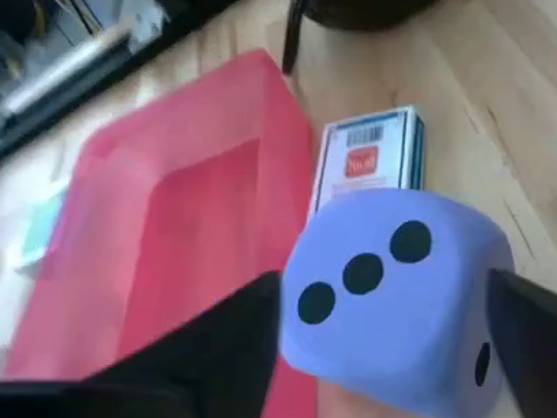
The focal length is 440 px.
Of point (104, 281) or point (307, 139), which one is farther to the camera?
point (104, 281)

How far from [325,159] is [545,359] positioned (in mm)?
227

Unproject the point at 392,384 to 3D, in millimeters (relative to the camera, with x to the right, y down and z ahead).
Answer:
(37, 57, 139)

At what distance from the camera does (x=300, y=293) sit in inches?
6.87

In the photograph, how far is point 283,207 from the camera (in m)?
0.264

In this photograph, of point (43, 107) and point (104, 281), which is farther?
point (43, 107)

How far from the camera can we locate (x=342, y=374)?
0.490 ft

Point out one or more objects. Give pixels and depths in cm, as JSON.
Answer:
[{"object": "die", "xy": [390, 309], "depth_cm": 14.9}]

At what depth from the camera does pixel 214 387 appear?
67 mm

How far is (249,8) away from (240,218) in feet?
0.895

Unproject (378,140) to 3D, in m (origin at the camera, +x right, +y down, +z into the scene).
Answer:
(0.063, -0.043, 0.273)

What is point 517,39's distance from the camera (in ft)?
0.893

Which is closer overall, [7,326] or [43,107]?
[7,326]

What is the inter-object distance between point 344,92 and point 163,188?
18.4 centimetres

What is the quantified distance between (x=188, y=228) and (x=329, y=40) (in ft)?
0.656

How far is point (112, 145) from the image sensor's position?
15.23 inches

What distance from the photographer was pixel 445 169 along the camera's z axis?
257mm

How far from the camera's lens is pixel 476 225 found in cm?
15.3
